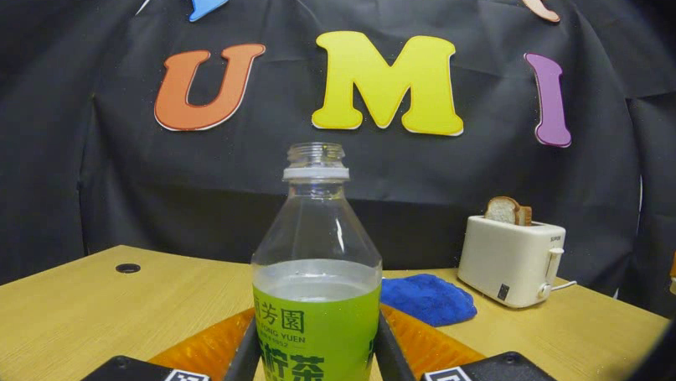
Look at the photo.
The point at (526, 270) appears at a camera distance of 30.5 centimetres.
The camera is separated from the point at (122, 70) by 48.3 centimetres.
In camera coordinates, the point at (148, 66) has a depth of 50.0 centimetres.
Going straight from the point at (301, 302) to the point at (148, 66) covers 76.6 centimetres.
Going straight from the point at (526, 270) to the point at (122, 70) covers 103.5 centimetres.
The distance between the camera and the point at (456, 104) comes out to 49.8 centimetres.
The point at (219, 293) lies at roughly 34.2 centimetres from the camera.
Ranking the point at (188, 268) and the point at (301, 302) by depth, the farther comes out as the point at (188, 268).
